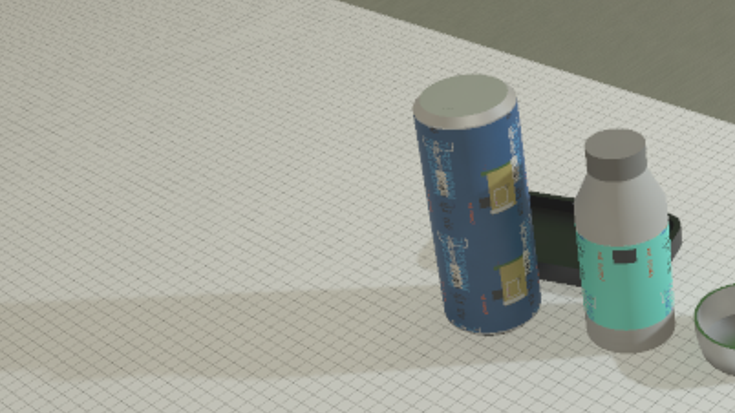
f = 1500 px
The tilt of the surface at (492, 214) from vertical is 0 degrees.
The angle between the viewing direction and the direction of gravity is 59 degrees.
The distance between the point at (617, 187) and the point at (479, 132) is 72 mm.
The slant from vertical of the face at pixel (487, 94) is 90 degrees.
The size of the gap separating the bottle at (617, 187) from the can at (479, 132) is 27 mm.
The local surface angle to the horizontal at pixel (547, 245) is 0 degrees.
